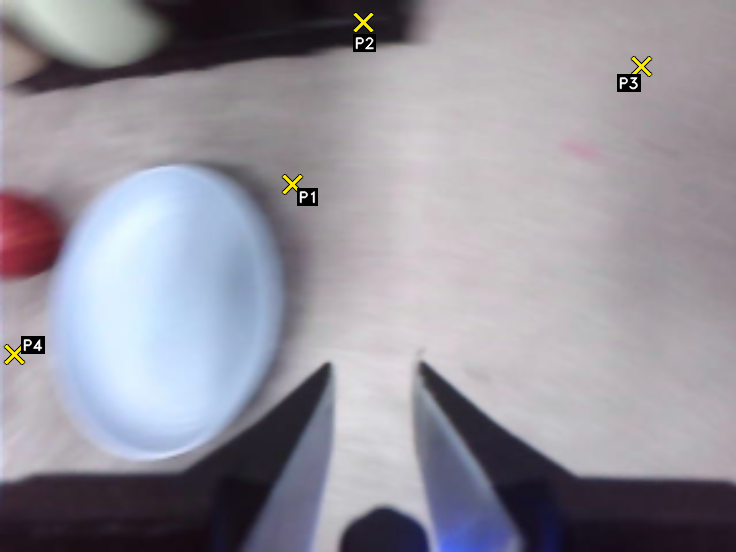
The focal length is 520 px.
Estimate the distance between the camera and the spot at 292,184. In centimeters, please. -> 35.0cm.
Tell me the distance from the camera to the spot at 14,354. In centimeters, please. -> 44.5cm.
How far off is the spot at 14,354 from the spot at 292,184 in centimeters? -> 30.0cm.
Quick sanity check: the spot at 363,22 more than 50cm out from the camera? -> No.
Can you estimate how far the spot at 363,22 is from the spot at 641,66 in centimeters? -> 15.8cm.
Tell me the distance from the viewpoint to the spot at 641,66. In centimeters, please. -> 26.9cm.
